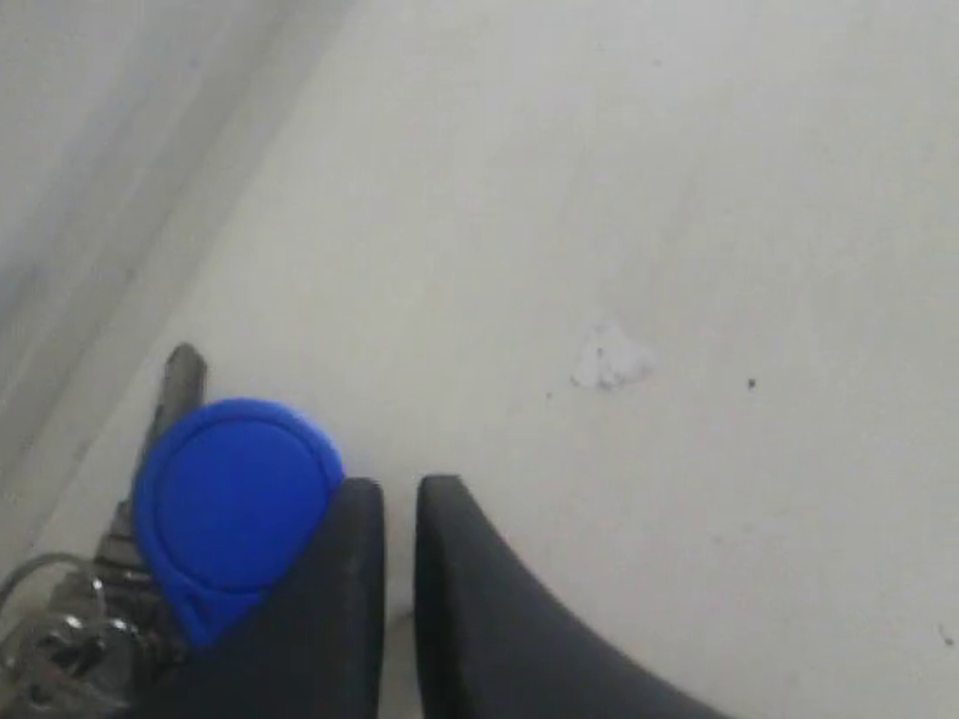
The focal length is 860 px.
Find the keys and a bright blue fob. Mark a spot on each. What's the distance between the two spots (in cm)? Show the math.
Keys: pixel (67, 637), depth ≈ 12.7 cm
Bright blue fob: pixel (232, 500), depth ≈ 12.8 cm
Gap across the image ≈ 3.1 cm
Depth gap = 12.8 − 12.7 = 0.1 cm
Total distance = √(gap across the image² + depth gap²) = √(3.1² + 0.1²) = 3.1 cm
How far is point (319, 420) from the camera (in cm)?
13.5
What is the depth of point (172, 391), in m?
0.14
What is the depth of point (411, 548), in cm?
13.1
